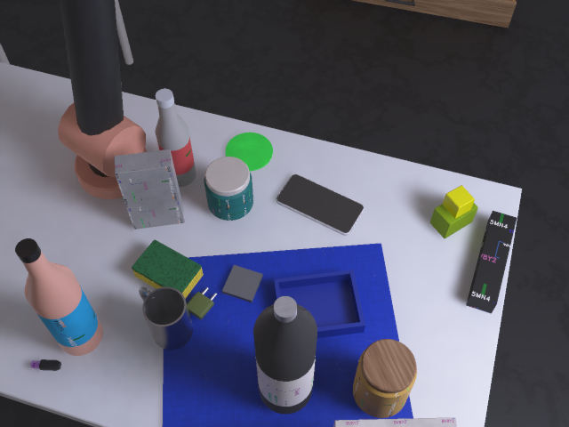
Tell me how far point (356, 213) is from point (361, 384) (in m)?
0.38

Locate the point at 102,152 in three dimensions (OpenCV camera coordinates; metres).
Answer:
(-0.324, -0.108, 1.244)

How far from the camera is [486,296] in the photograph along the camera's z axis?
120.2cm

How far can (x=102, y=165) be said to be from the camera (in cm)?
125.5

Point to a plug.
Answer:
(200, 304)

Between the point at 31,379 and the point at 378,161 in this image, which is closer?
the point at 31,379

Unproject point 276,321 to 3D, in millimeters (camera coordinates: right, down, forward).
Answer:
(-10, 140, 904)

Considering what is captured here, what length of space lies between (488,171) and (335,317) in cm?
112.9

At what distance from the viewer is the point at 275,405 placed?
3.611 ft

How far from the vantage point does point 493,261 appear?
4.063ft

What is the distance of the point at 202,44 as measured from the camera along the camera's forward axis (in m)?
2.46

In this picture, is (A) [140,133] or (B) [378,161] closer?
(A) [140,133]

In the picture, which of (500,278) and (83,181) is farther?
(83,181)

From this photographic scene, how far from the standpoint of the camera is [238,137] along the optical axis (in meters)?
1.44

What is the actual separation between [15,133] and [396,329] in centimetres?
87.1

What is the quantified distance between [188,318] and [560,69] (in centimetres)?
178.7

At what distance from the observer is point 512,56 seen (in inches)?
95.50

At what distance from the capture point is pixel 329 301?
123.5 cm

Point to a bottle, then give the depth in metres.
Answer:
[60, 301], 1.031 metres
